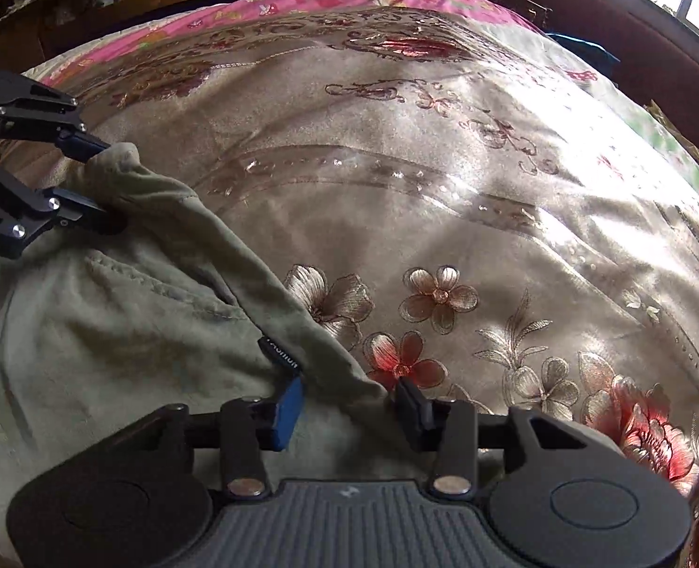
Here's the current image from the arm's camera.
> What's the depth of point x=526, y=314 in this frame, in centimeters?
About 17.5 centimeters
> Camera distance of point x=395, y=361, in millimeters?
About 157 millimeters
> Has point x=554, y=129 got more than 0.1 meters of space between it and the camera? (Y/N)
Y
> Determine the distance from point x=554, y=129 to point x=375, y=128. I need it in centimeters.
About 20.7 centimeters
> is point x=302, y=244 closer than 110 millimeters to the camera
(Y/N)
N
